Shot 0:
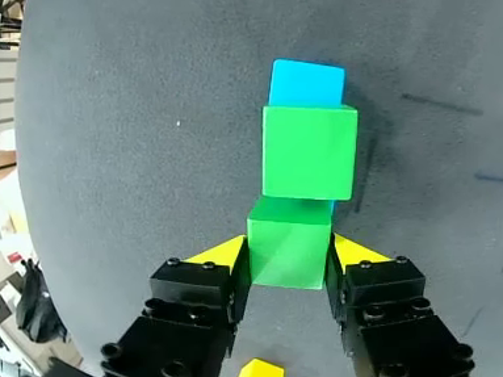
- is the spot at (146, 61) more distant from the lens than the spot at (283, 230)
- yes
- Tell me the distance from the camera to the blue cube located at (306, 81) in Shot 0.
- Somewhere near 10.4 cm.
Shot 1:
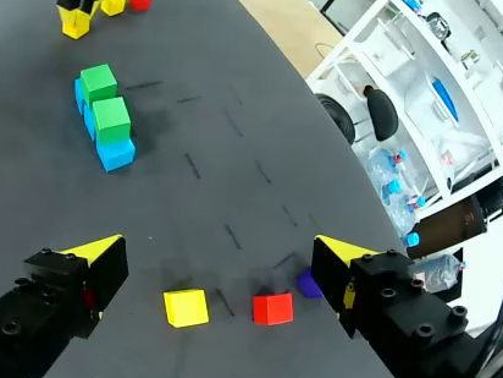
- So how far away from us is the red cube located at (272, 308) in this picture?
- Somewhere near 23.3 cm.
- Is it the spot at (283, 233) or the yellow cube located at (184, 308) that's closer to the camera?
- The yellow cube located at (184, 308) is nearer the lens.
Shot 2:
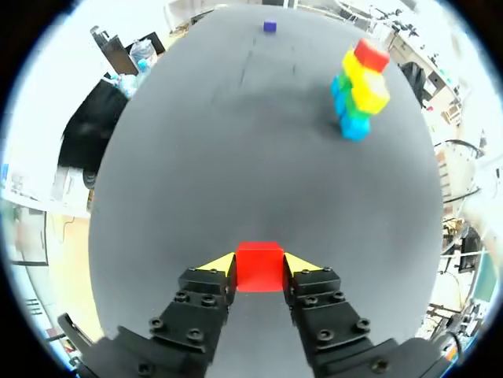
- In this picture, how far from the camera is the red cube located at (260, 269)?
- About 9.9 cm.
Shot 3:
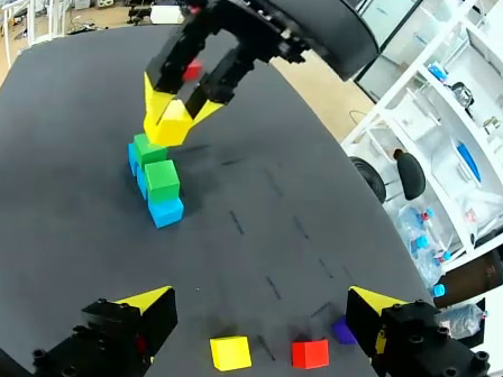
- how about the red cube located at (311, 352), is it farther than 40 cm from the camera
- no
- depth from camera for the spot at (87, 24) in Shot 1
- Around 25.3 cm.
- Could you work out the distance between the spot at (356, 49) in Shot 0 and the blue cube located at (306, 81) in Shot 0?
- Looks like 4.2 cm.
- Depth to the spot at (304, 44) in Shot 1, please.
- The depth is 203.2 cm.
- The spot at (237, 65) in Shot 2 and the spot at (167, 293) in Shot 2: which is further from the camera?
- The spot at (237, 65) in Shot 2 is the farther one.
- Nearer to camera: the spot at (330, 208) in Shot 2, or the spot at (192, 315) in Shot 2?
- Pretty sure it's the spot at (192, 315) in Shot 2.
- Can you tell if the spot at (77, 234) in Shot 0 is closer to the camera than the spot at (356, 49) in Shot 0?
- no
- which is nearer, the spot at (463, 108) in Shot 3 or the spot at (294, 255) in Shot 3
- The spot at (294, 255) in Shot 3 sits closer.
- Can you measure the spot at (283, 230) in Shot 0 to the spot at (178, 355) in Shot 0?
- Close to 5.7 cm.
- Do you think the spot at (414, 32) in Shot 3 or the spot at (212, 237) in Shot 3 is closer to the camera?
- Going with the spot at (212, 237) in Shot 3.
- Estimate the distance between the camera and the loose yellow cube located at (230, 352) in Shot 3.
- Roughly 17.3 cm from the viewpoint.
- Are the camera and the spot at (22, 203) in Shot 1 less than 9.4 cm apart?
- no
